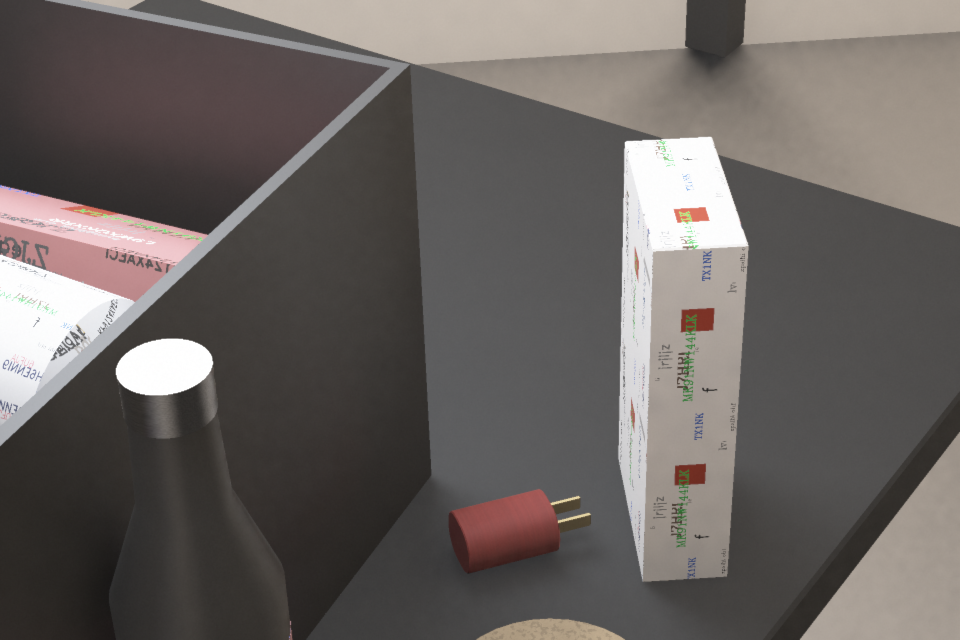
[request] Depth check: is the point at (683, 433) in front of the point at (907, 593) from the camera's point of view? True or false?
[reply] True
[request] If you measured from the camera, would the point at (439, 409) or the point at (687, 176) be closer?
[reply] The point at (687, 176)
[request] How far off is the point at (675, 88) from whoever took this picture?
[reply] 320.9 centimeters
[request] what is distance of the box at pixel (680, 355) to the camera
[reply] 77.3 centimeters
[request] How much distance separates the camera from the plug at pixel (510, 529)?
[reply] 84.1 centimeters
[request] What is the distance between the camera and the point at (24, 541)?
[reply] 60.3 centimeters
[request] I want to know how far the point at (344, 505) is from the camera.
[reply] 82.4 centimeters
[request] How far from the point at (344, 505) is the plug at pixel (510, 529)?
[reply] 7.6 centimeters
